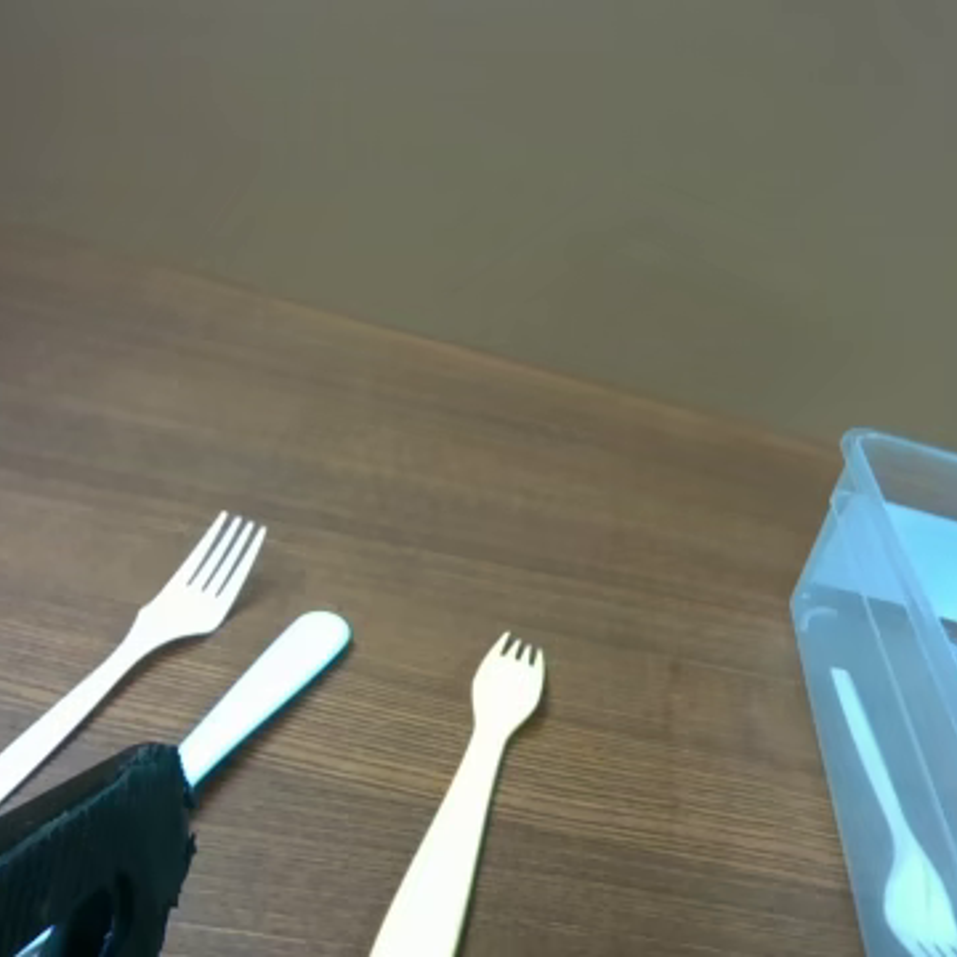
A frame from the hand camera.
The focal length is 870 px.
Prompt: Please report the left/right offset of the white fork seen at column 187, row 610 from the gripper.
Response: Left by 15.9 cm.

Prompt: From the fingertips, how far forward (along the gripper axis) is the white fork seen at column 187, row 610?
Response: ~20.3 cm.

